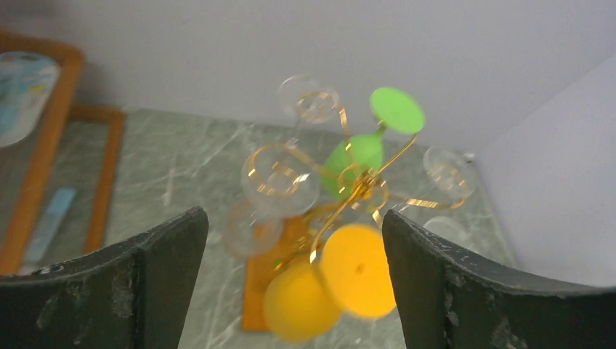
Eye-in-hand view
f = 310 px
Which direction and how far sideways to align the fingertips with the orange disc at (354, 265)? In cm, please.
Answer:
Right by 4 centimeters
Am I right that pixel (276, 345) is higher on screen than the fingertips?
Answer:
No
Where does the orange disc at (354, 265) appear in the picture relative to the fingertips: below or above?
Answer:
Below
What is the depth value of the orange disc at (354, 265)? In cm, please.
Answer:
Approximately 25 centimeters
